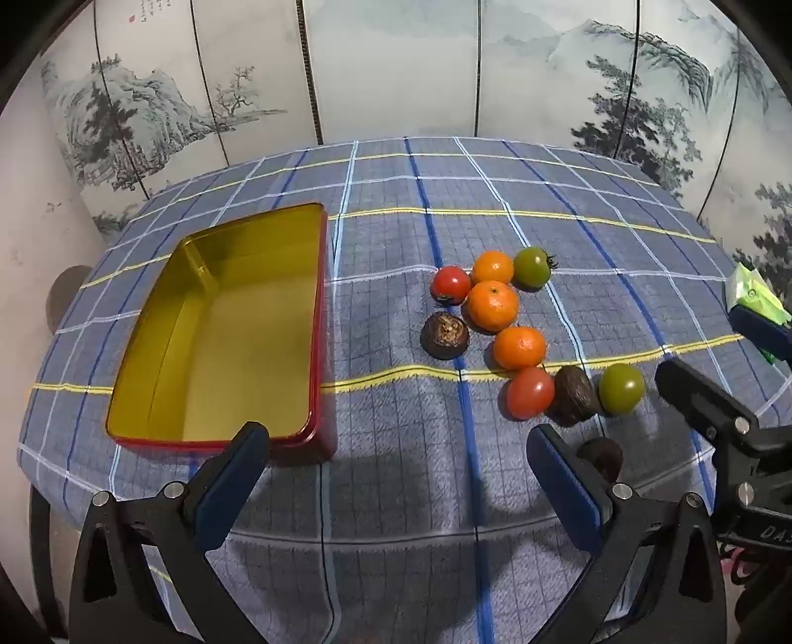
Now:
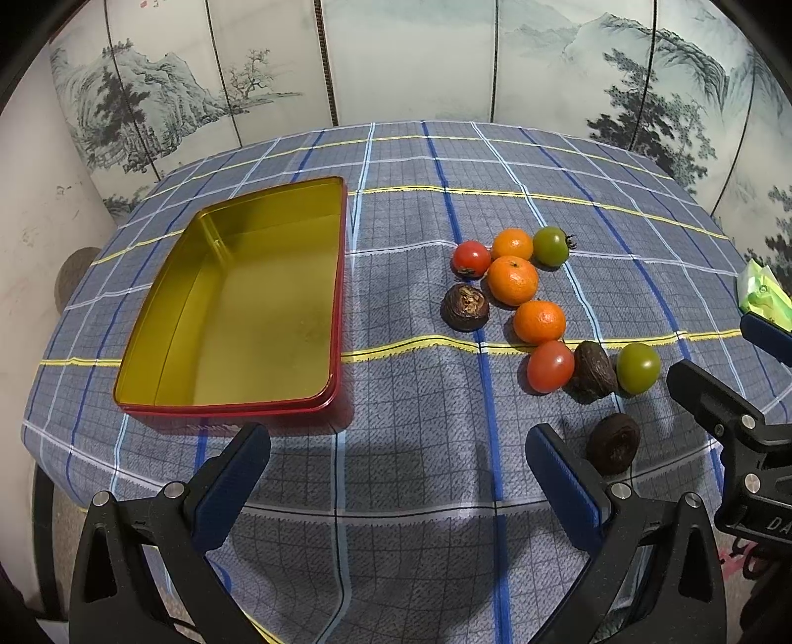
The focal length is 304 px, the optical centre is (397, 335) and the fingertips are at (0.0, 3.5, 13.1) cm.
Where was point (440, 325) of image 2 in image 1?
[419, 354]
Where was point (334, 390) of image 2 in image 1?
[315, 426]
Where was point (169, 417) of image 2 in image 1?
[160, 449]
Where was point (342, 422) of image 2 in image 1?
[326, 452]
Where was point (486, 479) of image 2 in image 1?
[466, 507]
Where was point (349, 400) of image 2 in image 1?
[332, 431]
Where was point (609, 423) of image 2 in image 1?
[590, 447]
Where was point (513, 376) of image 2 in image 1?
[493, 402]
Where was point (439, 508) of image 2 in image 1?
[420, 535]
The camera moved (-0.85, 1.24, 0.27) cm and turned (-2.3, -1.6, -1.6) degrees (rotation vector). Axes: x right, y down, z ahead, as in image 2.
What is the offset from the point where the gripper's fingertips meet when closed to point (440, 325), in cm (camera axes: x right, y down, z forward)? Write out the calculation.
Same point in image 1: (419, 354)
Lens distortion: small
Corrected for the turn = (419, 354) rotated by (2.3, 1.6, 1.6) degrees = (427, 343)
Disparity in y = 343 - 325 = 18 px
Pixels from centre = 343 - 335 = 8 px
Depth = (focal length * move down - pixels from centre * move ahead) / disparity = (304 * 1.24 - 8 * 0.27) / 18 = (376.96 - 2.16) / 18 = 374.8 / 18 = 20.8 cm
Right of the camera = (x - centre x) * depth / focal length = (440 - 397) * 20.8 / 304 = 2.9 cm
Down from the camera = (y - centre y) * depth / focal length = (325 - 335) * 20.8 / 304 = -0.7 cm
From the fingertips = (right, down, depth) - fingertips = (2.9, -0.7, 20.8) - (0.0, 3.5, 13.1) = (2.9, -4.2, 7.7) cm
Would closing now pinch that exact spot? no
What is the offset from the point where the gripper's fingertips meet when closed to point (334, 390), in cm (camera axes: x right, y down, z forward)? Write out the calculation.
Same point in image 1: (315, 426)
Lens distortion: too large to triangulate
Depth by eye: about 14.8 cm
Right of the camera = (x - centre x) * depth / focal length = (334 - 397) * 14.8 / 304 = -3.1 cm
Down from the camera = (y - centre y) * depth / focal length = (390 - 335) * 14.8 / 304 = 2.7 cm
From the fingertips = (right, down, depth) - fingertips = (-3.1, 2.7, 14.8) - (0.0, 3.5, 13.1) = (-3.1, -0.8, 1.7) cm
Would closing now pinch that exact spot? no
